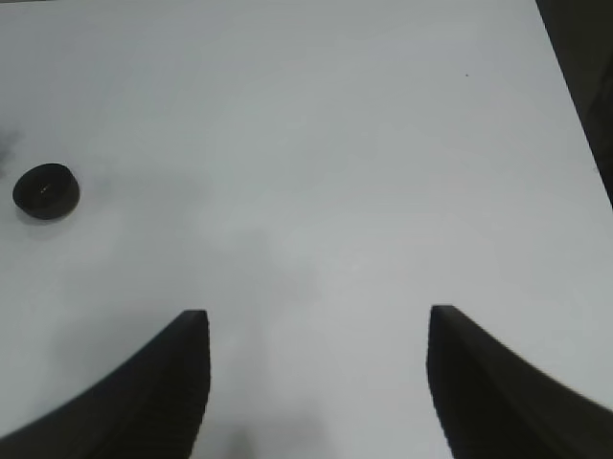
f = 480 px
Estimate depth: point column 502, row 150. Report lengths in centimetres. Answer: around 43.9 centimetres
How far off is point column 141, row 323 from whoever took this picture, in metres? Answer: around 0.353 metres
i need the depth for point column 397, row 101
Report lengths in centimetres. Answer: around 47.5 centimetres
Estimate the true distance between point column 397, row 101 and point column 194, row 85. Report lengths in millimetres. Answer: around 206 millimetres
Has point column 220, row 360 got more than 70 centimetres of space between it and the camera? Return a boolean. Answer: false
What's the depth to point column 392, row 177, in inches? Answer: around 16.7 inches
